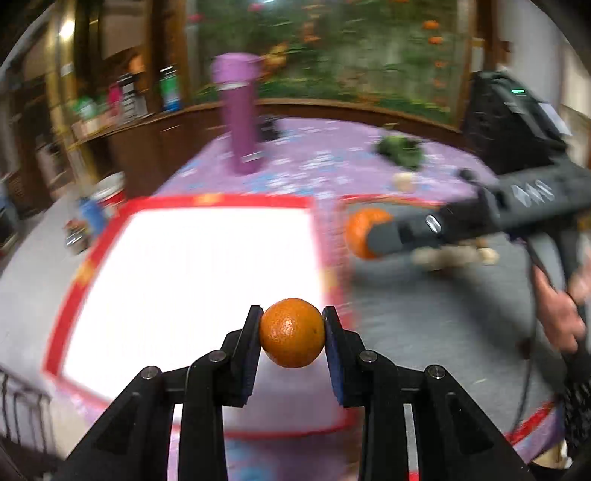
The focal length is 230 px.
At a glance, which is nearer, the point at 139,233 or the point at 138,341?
the point at 138,341

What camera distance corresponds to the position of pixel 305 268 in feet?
0.79

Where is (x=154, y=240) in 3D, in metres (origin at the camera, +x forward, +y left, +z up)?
(0.257, 0.179, 0.002)

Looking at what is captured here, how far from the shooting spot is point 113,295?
18.9cm

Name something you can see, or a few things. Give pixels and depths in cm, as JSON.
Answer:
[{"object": "purple cloth", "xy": [333, 148], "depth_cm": 52.9}, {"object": "orange", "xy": [292, 332], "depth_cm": 10.5}, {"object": "purple tumbler", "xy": [241, 114], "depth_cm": 34.1}]

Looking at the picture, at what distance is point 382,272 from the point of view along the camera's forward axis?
24.0 cm

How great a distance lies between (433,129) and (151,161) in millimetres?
1872

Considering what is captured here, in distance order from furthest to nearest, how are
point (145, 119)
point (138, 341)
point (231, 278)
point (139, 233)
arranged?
point (145, 119) → point (139, 233) → point (231, 278) → point (138, 341)

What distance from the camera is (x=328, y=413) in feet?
0.44

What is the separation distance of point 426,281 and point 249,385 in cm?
23.0

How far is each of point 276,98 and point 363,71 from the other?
0.57 meters

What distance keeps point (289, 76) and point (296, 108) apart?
0.24m

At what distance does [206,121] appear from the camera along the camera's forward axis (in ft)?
4.14

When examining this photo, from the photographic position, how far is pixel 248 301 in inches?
8.09

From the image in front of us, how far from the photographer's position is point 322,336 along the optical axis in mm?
110

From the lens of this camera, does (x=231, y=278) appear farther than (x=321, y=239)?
No

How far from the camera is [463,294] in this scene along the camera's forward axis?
0.22 metres

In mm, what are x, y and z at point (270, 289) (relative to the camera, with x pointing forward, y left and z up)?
(218, 24, -47)
